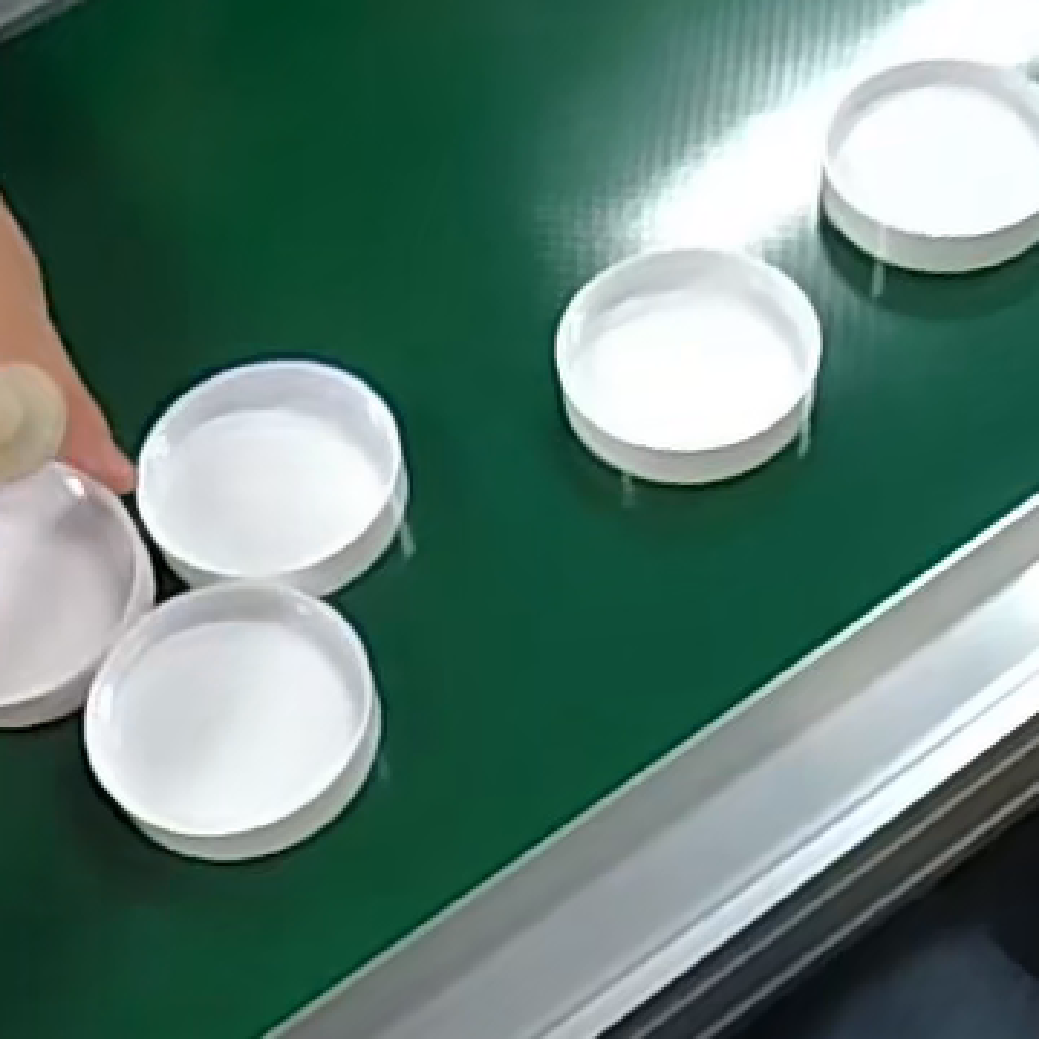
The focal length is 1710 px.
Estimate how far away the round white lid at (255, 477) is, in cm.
50.7
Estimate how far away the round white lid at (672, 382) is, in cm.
53.2
